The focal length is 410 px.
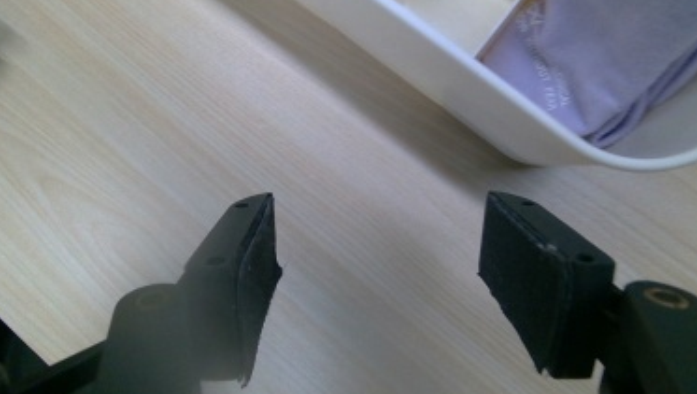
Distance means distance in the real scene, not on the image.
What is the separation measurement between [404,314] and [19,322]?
195mm

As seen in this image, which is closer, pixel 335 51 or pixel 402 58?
pixel 402 58

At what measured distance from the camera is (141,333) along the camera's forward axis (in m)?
0.06

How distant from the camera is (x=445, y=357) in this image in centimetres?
17.6

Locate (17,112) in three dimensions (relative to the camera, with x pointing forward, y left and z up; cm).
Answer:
(20.5, 17.0, 4.3)

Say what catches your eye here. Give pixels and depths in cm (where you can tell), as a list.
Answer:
- pale lilac folded cloth [613, 43]: 12.1 cm
- white divided bin [434, 62]

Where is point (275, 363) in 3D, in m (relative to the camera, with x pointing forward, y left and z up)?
(0.186, 0.034, -0.077)

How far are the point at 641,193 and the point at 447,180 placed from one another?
0.254ft

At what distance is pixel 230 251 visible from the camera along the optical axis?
74 mm

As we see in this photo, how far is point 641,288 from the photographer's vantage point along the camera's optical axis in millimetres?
66

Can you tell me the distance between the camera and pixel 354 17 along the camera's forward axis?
0.14 metres

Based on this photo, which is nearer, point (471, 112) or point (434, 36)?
point (434, 36)

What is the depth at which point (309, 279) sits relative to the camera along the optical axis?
184 millimetres

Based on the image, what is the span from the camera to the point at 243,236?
79 millimetres

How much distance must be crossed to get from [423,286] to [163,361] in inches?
5.37

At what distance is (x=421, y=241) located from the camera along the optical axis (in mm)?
177

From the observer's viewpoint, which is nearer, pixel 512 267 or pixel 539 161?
pixel 512 267

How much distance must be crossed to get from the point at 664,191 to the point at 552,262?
5.14 inches
